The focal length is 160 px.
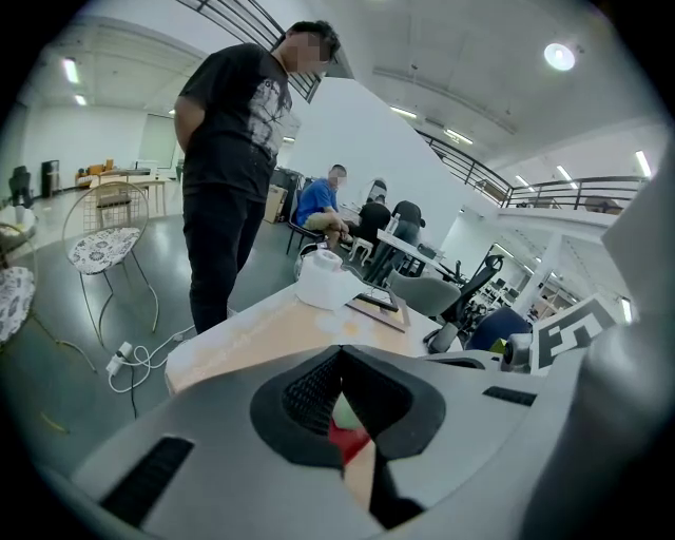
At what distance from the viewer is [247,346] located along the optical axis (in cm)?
24.1

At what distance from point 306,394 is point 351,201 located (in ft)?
10.957

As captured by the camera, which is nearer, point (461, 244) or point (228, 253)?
point (228, 253)

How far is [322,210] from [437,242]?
99.08 inches

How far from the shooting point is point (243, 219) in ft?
1.589

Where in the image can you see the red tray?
(348, 442)

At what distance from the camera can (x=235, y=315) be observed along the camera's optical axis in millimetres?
283

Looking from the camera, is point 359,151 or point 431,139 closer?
point 359,151

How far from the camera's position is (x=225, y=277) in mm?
508

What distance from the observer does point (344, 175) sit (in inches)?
62.73

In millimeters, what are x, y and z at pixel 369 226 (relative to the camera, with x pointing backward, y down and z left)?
(-2407, -658, -481)

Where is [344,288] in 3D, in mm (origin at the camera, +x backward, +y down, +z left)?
(-460, 59, -16)

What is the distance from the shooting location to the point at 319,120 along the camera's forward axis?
8.597 feet

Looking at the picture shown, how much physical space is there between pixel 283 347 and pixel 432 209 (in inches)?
134.52

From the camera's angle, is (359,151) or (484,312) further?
(359,151)

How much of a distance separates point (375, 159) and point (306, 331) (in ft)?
11.040

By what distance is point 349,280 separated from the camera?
492 mm

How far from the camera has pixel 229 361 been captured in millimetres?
204
